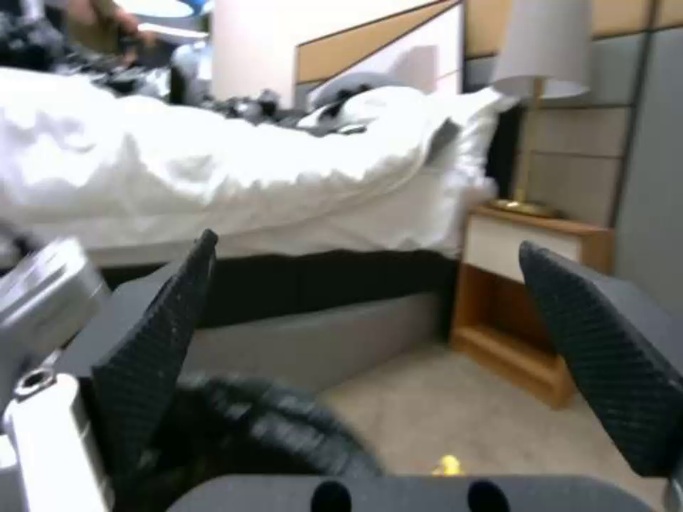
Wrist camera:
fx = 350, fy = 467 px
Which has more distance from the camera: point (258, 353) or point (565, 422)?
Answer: point (565, 422)
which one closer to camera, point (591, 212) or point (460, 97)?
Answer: point (591, 212)
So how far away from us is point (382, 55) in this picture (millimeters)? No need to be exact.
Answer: 1854 mm
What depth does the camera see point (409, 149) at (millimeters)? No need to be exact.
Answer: 1023 mm
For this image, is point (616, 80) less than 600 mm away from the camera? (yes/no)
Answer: no
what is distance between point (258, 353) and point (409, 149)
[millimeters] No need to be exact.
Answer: 600 mm
